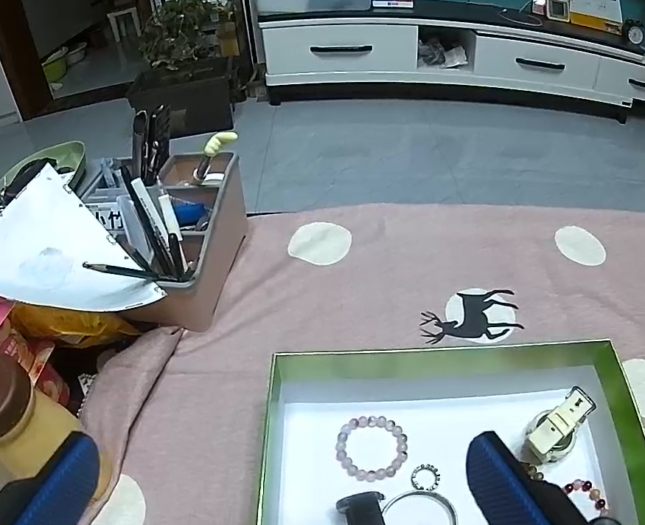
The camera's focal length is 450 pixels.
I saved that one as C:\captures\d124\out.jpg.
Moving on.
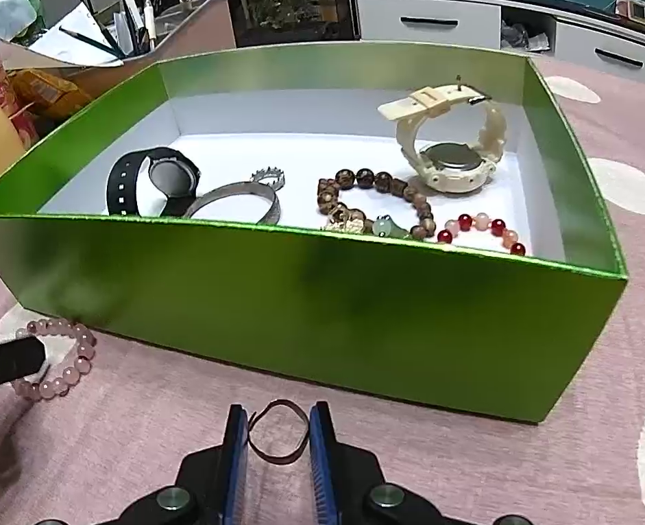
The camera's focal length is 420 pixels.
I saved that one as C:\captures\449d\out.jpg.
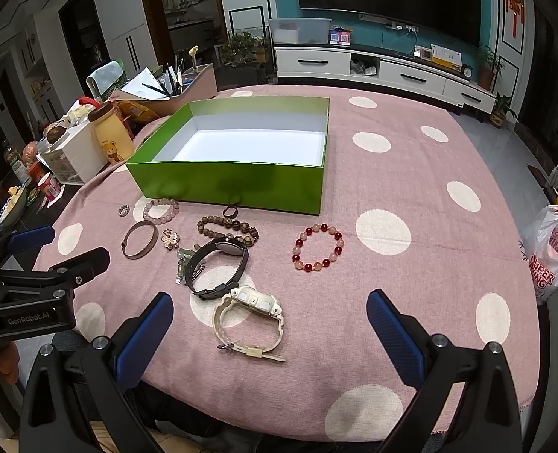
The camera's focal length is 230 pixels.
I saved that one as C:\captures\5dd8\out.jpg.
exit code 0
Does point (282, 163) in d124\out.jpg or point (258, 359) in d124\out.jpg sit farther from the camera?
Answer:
Point (282, 163) in d124\out.jpg
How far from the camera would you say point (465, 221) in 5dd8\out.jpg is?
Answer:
0.26 m
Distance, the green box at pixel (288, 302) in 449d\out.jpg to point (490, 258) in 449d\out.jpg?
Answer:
0.06 m
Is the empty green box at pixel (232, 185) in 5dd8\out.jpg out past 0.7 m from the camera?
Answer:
No
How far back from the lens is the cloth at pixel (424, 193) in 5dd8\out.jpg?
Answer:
0.30 m
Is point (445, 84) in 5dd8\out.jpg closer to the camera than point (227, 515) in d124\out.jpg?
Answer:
No
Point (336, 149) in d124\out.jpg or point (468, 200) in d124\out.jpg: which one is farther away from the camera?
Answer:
Point (336, 149) in d124\out.jpg
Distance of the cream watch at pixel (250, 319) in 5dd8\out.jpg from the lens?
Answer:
0.21 m
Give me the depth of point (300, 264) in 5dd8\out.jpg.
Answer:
0.24 m
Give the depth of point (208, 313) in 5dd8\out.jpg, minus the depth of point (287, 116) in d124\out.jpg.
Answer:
-1.53 m
